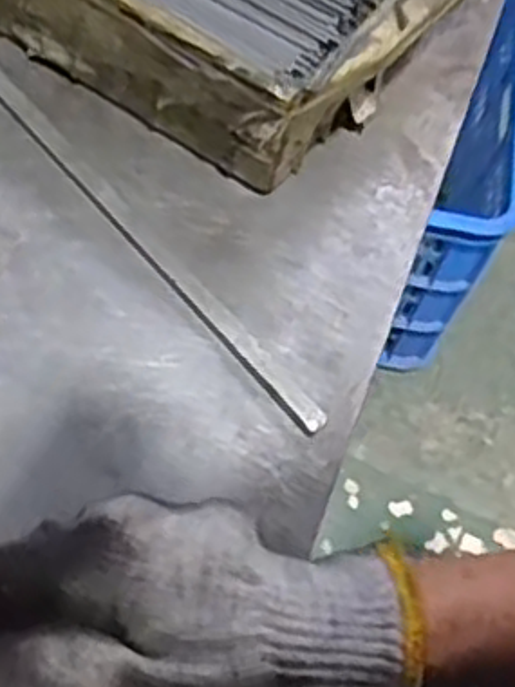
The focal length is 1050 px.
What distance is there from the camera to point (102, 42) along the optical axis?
18.63 inches

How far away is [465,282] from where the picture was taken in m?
1.09

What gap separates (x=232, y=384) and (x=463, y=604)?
0.500ft

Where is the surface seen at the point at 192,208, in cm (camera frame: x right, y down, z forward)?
(-3.1, -6.2, 48.8)

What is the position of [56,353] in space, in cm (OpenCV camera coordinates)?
(-8.6, 0.4, 44.5)

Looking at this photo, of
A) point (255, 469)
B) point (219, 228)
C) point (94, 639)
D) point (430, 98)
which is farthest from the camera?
point (430, 98)

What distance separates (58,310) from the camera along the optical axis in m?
0.46

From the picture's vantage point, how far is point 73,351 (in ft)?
1.47

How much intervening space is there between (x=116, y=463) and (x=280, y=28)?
0.21m

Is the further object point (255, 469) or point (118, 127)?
point (118, 127)

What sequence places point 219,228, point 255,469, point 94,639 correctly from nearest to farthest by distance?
point 94,639
point 255,469
point 219,228

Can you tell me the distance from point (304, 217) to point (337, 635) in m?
0.23

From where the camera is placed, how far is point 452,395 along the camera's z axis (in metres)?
1.26

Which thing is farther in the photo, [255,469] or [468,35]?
[468,35]

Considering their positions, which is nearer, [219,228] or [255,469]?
[255,469]

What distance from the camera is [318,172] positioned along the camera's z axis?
509mm

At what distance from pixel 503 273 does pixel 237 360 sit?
93.9 cm

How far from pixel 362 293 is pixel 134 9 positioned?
158 mm

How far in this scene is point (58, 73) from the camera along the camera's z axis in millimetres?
508

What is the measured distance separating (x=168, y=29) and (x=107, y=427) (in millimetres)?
165

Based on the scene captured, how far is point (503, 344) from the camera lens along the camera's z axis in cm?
130.1

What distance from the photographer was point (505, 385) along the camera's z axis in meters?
1.28

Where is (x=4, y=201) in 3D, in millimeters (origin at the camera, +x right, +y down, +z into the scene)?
(-115, -65, 473)
